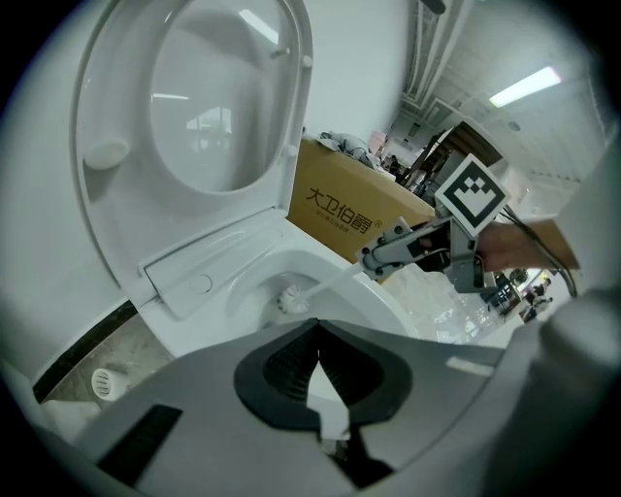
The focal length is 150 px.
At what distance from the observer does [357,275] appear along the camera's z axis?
0.352m

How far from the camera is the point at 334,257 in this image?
1.224ft

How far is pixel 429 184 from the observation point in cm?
254.9

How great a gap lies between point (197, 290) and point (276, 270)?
0.631 ft

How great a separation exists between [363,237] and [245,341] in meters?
0.690

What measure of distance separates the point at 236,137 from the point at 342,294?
42.4 cm

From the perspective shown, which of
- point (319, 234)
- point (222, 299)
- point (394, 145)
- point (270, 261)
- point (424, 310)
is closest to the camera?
point (222, 299)

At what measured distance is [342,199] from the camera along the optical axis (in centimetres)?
65.4

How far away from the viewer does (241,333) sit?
11.60 inches

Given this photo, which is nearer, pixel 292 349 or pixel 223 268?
pixel 292 349

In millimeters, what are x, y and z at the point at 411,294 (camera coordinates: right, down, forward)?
(942, 447, 1198)

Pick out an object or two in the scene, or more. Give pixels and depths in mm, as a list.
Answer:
- bowl [282,268]: 364 mm

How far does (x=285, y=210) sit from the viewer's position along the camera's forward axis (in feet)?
1.298

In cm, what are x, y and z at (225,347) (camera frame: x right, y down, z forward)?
(-4.4, 5.2, 6.0)

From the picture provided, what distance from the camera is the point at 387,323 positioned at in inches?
11.96

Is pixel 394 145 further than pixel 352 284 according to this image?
Yes

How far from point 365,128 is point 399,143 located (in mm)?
3450

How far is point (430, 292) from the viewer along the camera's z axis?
134.1 centimetres
